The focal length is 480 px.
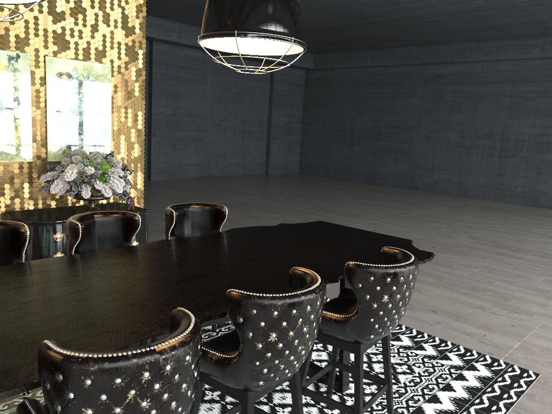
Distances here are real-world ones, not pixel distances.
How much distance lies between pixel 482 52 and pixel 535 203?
14.2 feet

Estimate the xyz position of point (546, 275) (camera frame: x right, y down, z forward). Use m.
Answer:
(3.54, 0.96, 6.25)

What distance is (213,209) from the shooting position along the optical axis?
12.4 ft

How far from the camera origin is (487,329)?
440cm

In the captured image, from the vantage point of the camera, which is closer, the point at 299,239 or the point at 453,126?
the point at 299,239

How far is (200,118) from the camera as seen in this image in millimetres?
14740

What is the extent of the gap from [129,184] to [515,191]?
36.5 ft

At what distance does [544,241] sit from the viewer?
8403 millimetres

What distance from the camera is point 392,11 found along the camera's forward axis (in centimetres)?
1038

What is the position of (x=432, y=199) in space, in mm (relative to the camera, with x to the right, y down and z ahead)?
(4239, -66, 12940)

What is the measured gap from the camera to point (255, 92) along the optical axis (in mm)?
16209

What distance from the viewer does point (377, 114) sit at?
617 inches

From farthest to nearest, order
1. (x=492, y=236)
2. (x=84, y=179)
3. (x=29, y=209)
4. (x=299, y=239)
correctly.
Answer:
1. (x=492, y=236)
2. (x=29, y=209)
3. (x=84, y=179)
4. (x=299, y=239)

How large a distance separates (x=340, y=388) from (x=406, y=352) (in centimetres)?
89

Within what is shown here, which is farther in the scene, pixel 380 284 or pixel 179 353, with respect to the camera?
pixel 380 284

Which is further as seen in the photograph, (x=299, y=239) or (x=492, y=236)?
(x=492, y=236)

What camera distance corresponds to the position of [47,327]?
184 centimetres

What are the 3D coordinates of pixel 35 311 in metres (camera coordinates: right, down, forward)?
(-0.99, 0.45, 1.98)

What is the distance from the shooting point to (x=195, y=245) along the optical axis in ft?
10.4

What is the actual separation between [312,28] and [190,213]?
10.3 metres

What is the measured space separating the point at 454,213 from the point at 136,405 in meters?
10.5

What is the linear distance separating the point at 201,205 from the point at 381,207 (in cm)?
791

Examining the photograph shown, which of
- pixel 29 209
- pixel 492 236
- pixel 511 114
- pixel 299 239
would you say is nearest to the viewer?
pixel 299 239
